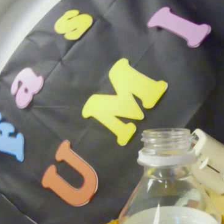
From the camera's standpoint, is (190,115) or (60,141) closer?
(190,115)

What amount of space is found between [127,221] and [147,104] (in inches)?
29.24

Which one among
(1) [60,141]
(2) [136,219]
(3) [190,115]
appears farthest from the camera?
(1) [60,141]

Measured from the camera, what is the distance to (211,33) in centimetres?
75.2

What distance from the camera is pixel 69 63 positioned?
0.998 metres

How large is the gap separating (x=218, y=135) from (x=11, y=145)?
1.122 meters

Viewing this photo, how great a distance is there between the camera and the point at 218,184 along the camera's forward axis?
0.429m

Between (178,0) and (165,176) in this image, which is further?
(178,0)

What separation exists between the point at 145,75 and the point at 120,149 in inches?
14.93

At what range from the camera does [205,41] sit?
756 millimetres

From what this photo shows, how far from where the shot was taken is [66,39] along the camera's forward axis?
102.2cm

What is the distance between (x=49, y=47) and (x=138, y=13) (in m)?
0.538

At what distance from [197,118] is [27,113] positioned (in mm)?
893

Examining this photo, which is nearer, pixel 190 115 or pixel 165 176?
pixel 165 176

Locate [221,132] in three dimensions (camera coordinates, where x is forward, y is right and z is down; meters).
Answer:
(0.692, 0.430, 0.086)

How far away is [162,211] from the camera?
0.089 metres

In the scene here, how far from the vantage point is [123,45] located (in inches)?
35.63

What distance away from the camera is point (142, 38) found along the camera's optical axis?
0.871 meters

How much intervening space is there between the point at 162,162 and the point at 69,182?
91.7 centimetres

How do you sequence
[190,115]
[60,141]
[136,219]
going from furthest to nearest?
[60,141] > [190,115] > [136,219]

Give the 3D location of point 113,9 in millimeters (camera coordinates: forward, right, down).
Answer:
(955, -45, -646)

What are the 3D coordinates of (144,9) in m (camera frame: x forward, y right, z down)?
(0.891, 0.116, -0.620)

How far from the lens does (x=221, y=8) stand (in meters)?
0.741
